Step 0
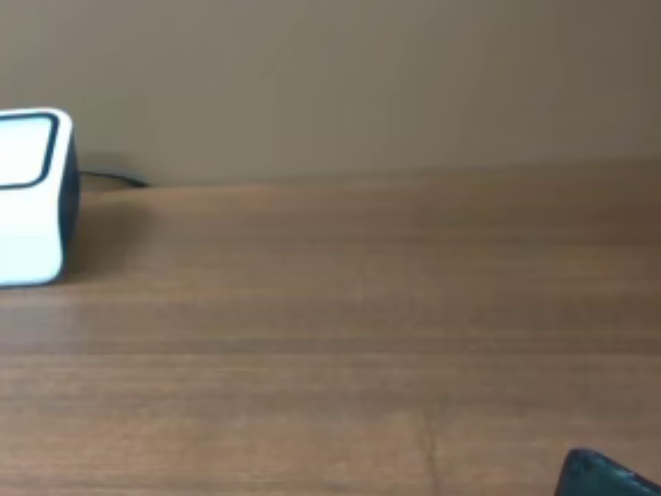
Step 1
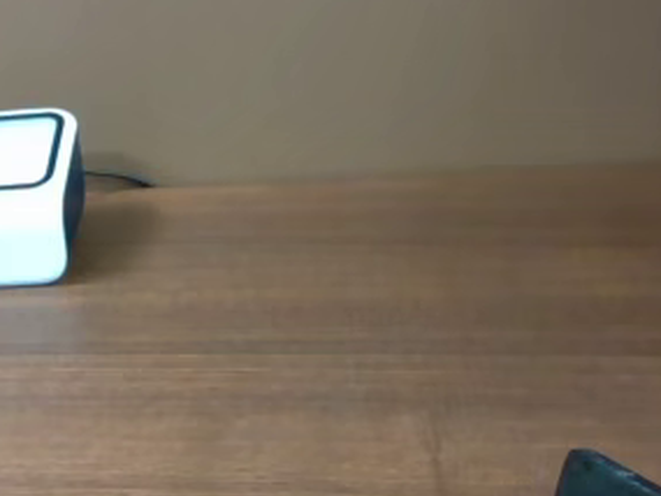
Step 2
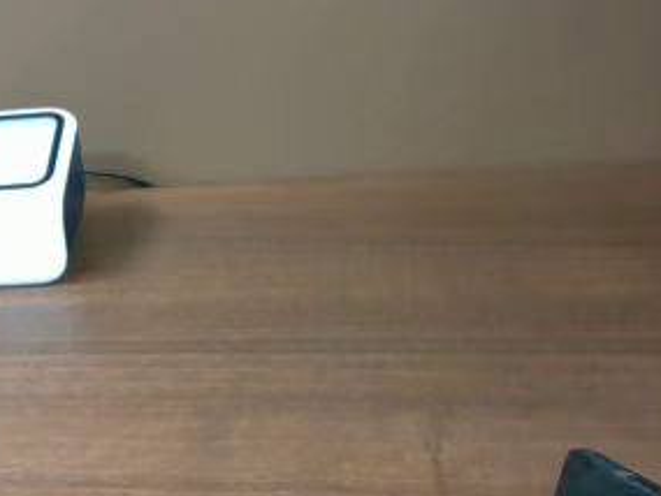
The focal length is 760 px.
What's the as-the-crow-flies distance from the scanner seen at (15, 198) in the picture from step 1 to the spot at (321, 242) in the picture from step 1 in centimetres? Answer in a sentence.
They're about 21.4 centimetres apart.
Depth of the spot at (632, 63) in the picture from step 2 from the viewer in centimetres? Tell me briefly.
Roughly 61.7 centimetres.
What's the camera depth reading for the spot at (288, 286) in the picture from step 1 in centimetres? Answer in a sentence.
It's 48.9 centimetres away.
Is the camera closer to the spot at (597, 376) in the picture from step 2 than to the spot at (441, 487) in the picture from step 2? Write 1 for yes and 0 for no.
0
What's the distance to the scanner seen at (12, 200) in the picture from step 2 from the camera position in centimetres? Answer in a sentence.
That's 46.8 centimetres.
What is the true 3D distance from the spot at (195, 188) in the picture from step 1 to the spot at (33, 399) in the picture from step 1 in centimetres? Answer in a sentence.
The distance is about 27.8 centimetres.
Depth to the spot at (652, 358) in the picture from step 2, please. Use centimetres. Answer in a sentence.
The depth is 42.7 centimetres.
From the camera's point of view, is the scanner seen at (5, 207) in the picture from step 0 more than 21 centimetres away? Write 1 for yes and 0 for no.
1
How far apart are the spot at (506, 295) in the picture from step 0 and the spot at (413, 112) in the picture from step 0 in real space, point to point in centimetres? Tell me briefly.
Straight line: 20.0 centimetres.
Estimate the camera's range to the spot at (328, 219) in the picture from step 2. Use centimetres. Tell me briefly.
57.2 centimetres.
